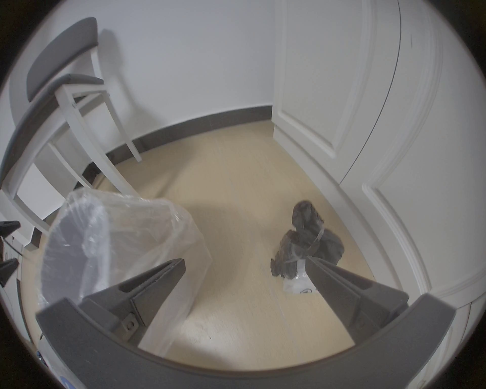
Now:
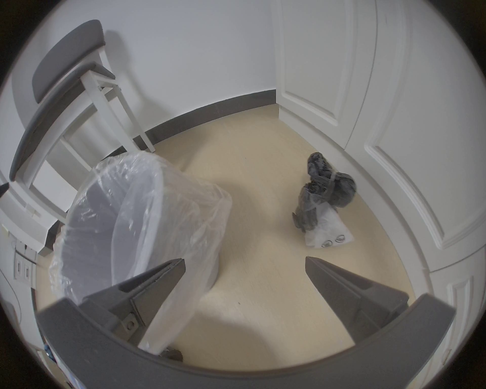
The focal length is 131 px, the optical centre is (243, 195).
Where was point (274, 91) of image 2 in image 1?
[271, 108]
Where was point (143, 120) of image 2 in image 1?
[130, 128]
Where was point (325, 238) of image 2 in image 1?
[305, 287]
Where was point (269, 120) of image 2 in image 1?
[263, 138]
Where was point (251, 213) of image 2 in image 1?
[231, 248]
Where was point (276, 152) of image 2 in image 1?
[265, 178]
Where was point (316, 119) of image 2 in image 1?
[311, 147]
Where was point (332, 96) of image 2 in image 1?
[333, 124]
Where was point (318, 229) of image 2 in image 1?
[297, 280]
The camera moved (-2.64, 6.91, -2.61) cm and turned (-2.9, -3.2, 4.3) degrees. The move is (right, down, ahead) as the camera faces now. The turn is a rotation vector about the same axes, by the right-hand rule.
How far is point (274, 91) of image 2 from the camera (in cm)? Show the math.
Same point in image 1: (271, 108)
Lens distortion: too large to triangulate
Depth by eye ≈ 66.1 cm
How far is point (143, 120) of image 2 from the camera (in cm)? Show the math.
Same point in image 1: (130, 128)
Lens distortion: too large to triangulate
Depth by eye ≈ 53.4 cm
